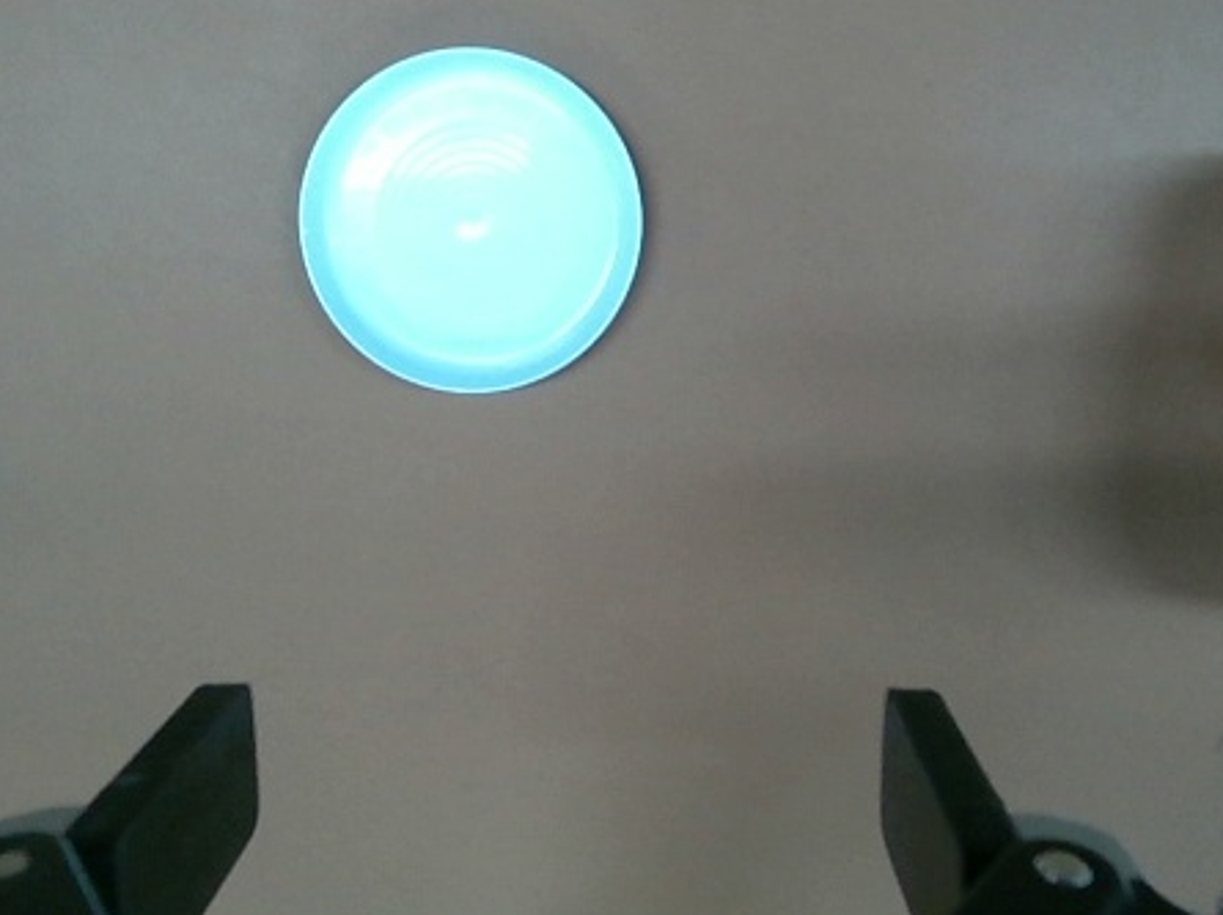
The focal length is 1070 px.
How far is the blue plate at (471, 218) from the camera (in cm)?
57.7
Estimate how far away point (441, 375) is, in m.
0.590
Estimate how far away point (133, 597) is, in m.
0.619
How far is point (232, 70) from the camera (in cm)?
58.4
